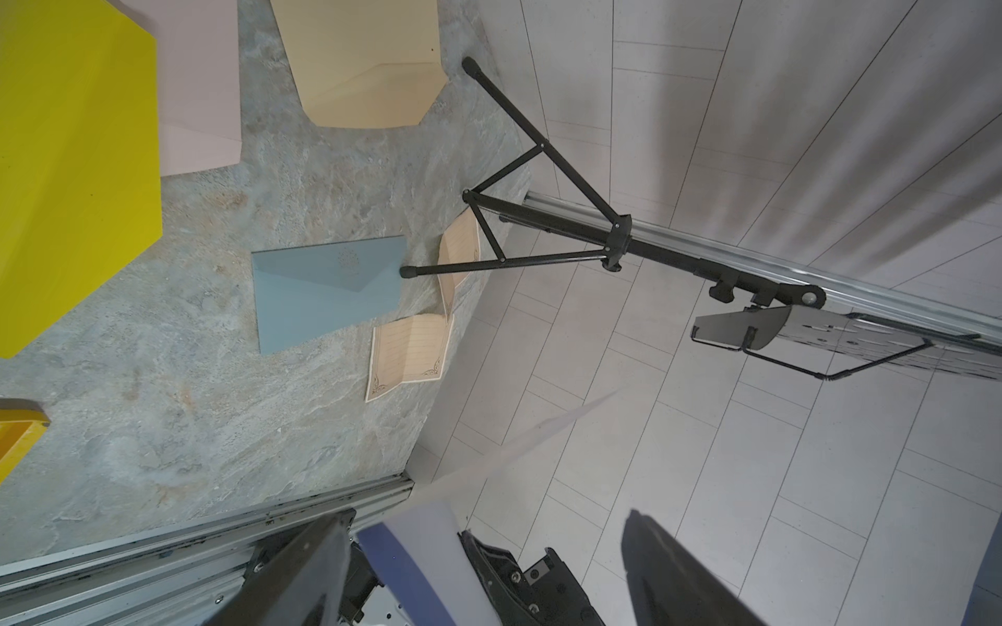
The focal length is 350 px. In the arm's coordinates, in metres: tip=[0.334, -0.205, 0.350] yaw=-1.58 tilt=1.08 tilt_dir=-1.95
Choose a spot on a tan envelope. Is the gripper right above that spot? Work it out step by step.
Tan envelope: at (368, 65)
Going straight down, the gripper lands at: (10, 215)
Error right in the image ≈ 0.300 m
Error up in the image ≈ 0.024 m
Image right, in the arm's axes = (cos(yaw), sin(yaw)) = (cos(-1.58), sin(-1.58)) = (-0.009, -1.000)
Image up, in the arm's axes = (-sin(yaw), cos(yaw)) = (1.000, -0.009)
Move = error right × image right + error up × image up = 0.300 × (-0.009, -1.000) + 0.024 × (1.000, -0.009) = (0.021, -0.300) m
Goal = tip + move = (0.334, -0.205) + (0.021, -0.300) = (0.355, -0.505) m
Length of the move = √(0.021² + (-0.300)²) = 0.301 m
Lined up (within 0.02 m)? 0.301 ≥ 0.02, so no
